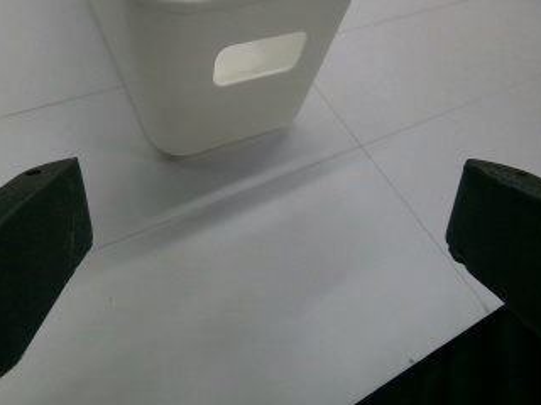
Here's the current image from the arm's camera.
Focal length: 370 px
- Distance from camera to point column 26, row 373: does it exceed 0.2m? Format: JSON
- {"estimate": false}
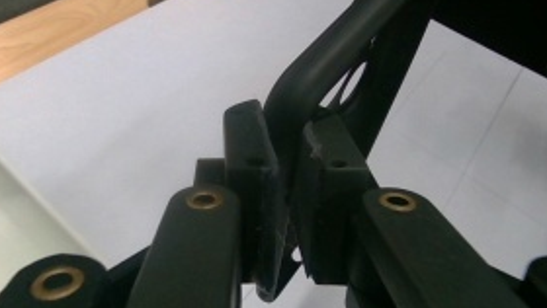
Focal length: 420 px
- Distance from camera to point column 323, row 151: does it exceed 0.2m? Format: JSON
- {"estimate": false}
